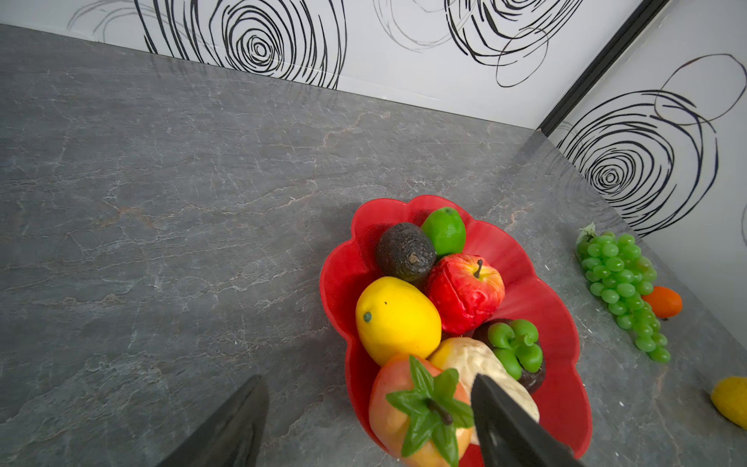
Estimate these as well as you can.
Laying a cloth over one half of the frame, left or right, which half leaves the green calyx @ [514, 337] covered? -> right
Sorting the green calyx and the lime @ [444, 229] by pixel row counted from the top, largest first, which ends up first in the list: the green calyx or the lime? -> the green calyx
If you covered the half of the photo that does show the green calyx, which half would stay visible, left or right? -> left
